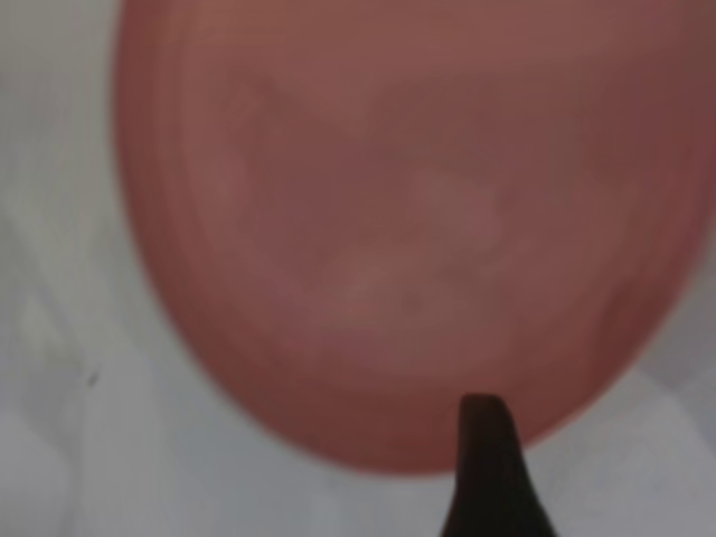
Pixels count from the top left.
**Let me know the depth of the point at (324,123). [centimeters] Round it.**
The depth is 22 centimeters.

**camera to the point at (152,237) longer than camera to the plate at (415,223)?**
yep

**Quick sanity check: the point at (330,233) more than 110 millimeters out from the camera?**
yep

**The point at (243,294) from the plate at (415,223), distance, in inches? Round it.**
Around 3 inches, point to point.

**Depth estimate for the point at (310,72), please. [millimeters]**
That's 222 millimeters.

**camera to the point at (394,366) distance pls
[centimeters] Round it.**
About 22 centimeters from the camera.

